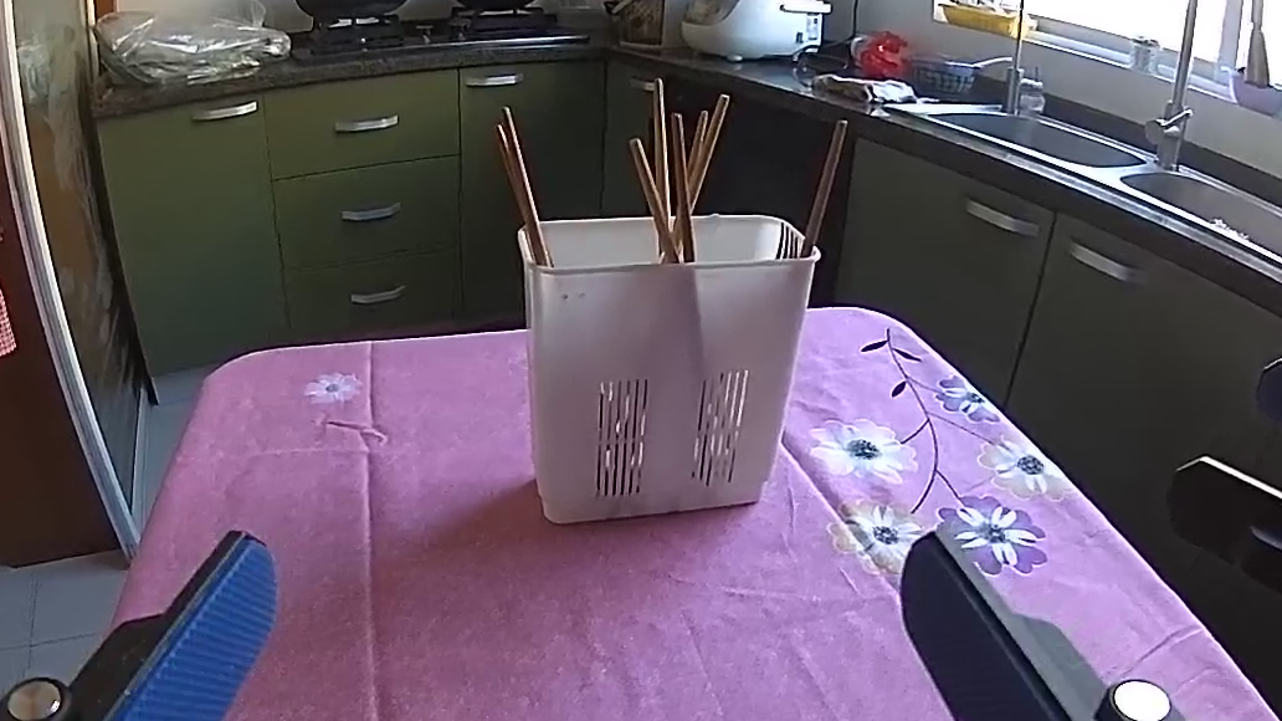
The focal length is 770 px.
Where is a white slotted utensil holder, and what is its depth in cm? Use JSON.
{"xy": [665, 366], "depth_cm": 37.4}
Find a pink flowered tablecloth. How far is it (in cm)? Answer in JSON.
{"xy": [570, 670], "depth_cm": 32.7}
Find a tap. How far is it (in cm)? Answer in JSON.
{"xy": [1189, 30], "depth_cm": 89.4}
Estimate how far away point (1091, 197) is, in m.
0.804
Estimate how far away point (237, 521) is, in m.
0.406
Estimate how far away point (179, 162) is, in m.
1.518
